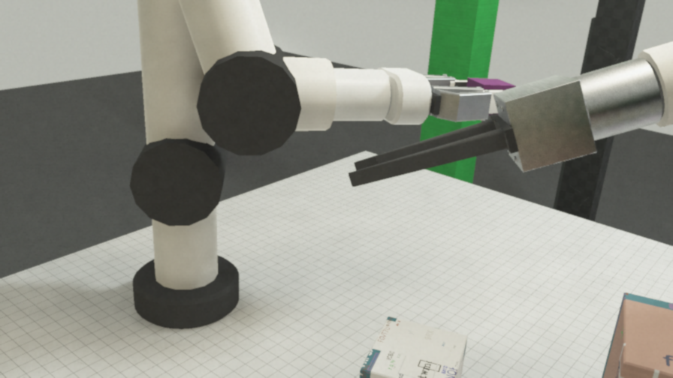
Measured from the camera, pixel (x=659, y=124) is 47.7 cm away.
Pixel (x=436, y=67) is at a depth of 187.0 cm.
Depth-wise, of pixel (x=223, y=26) and pixel (x=597, y=61), the nearer is pixel (x=223, y=26).
